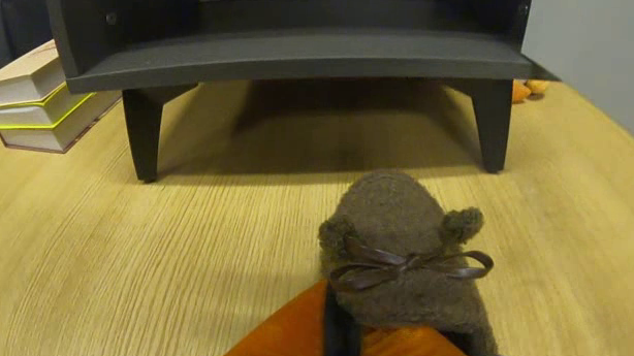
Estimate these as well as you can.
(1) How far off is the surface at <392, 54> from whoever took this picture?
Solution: Relative to the camera, the surface at <392, 54> sits at a depth of 18.9 cm.
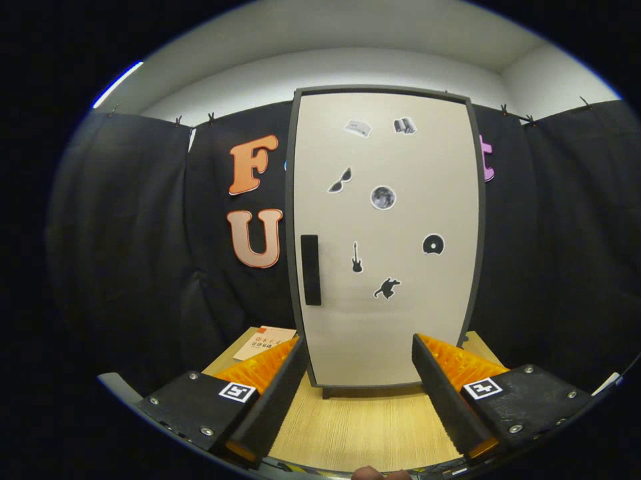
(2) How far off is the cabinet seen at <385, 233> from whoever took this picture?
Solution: Relative to the camera, the cabinet seen at <385, 233> sits at a depth of 34.2 cm.
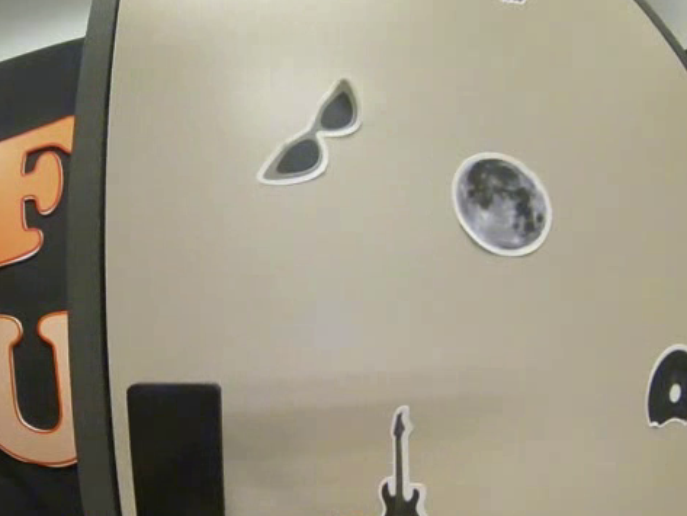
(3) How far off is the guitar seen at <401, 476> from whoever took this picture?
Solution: Relative to the camera, the guitar seen at <401, 476> sits at a depth of 15.5 cm.
